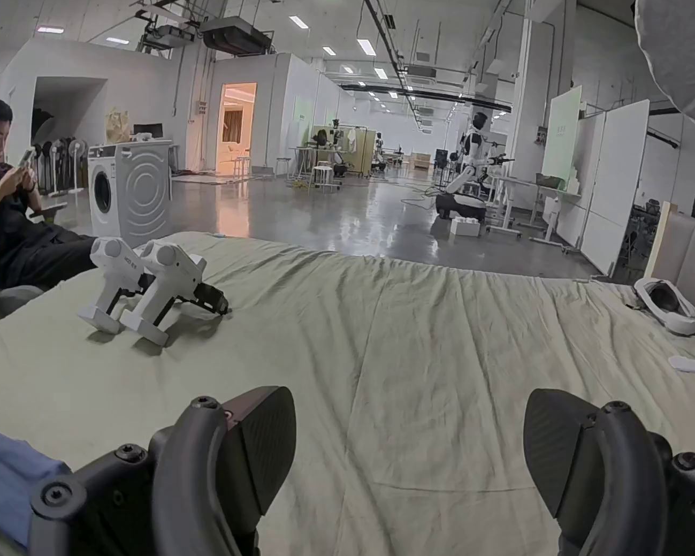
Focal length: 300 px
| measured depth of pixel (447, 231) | 3.41 metres |
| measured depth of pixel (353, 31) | 5.52 metres |
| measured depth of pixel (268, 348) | 0.54 metres |
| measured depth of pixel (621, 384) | 0.40 metres |
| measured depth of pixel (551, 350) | 0.53 metres |
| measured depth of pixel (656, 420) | 0.30 metres |
